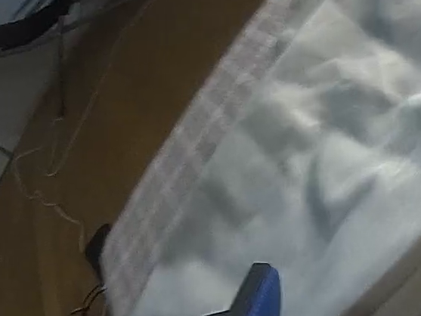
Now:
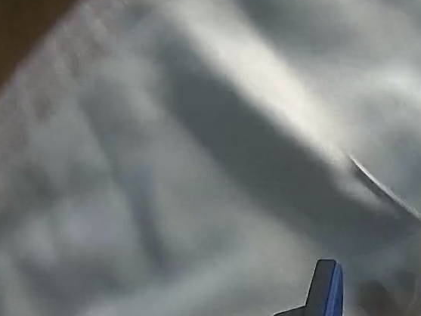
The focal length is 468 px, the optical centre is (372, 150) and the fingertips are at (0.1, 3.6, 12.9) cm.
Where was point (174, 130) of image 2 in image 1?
[329, 131]
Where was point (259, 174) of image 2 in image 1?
[405, 146]
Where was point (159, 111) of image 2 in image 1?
[313, 121]
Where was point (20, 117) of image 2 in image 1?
[187, 162]
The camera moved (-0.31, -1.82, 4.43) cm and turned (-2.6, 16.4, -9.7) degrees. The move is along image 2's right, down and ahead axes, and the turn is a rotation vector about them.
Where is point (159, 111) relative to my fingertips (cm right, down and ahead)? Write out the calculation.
Same point in image 1: (313, 121)
Lens distortion: too large to triangulate
Depth ≈ 20.3 cm
Right of the camera ≈ -10.0 cm
Down from the camera ≈ -1.8 cm
Offset = (right, down, depth) - fingertips = (-10.0, -1.8, 20.3) - (0.1, 3.6, 12.9) = (-10.1, -5.4, 7.4) cm
Between the fingers? no
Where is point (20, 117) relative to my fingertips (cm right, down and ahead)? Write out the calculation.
Same point in image 1: (187, 162)
Lens distortion: too large to triangulate
Depth ≈ 24.6 cm
Right of the camera ≈ -23.5 cm
Down from the camera ≈ -2.2 cm
Offset = (right, down, depth) - fingertips = (-23.5, -2.2, 24.6) - (0.1, 3.6, 12.9) = (-23.6, -5.8, 11.7) cm
Between the fingers? no
